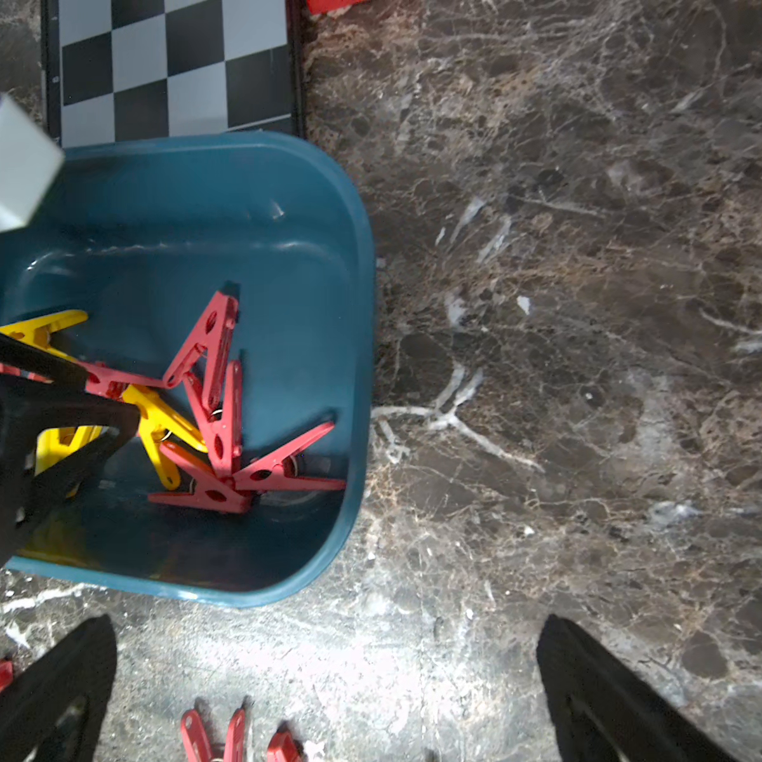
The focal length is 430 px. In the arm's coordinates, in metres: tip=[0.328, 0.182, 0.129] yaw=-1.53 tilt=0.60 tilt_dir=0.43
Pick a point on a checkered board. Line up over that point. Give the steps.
Checkered board: pixel (154, 67)
Going straight down, the gripper lands at: (386, 525)
Error right in the picture ≈ -0.111 m
Error up in the picture ≈ 0.213 m
Picture right, in the arm's axes = (cos(yaw), sin(yaw)) = (cos(-1.53), sin(-1.53)) = (0.041, -0.999)
Picture up, in the arm's axes = (-sin(yaw), cos(yaw)) = (0.999, 0.041)
Move = error right · picture right + error up · picture up = -0.111 · (0.041, -0.999) + 0.213 · (0.999, 0.041) = (0.208, 0.120) m
New position = tip + move = (0.328, 0.182) + (0.208, 0.120) = (0.536, 0.302) m
Length of the move = √(0.208² + 0.120²) = 0.240 m
Lined up already (within 0.02 m)? 0.240 ≥ 0.02, so no
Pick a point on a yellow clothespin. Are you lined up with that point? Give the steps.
Yellow clothespin: pixel (159, 416)
Going straight down, the gripper lands at: (386, 525)
Error right in the picture ≈ -0.116 m
Error up in the picture ≈ 0.049 m
Picture right, in the arm's axes = (cos(yaw), sin(yaw)) = (cos(-1.53), sin(-1.53)) = (0.041, -0.999)
Picture up, in the arm's axes = (-sin(yaw), cos(yaw)) = (0.999, 0.041)
Move = error right · picture right + error up · picture up = -0.116 · (0.041, -0.999) + 0.049 · (0.999, 0.041) = (0.044, 0.118) m
New position = tip + move = (0.328, 0.182) + (0.044, 0.118) = (0.372, 0.300) m
Length of the move = √(0.044² + 0.118²) = 0.126 m
Lined up (within 0.02 m)? 0.126 ≥ 0.02, so no
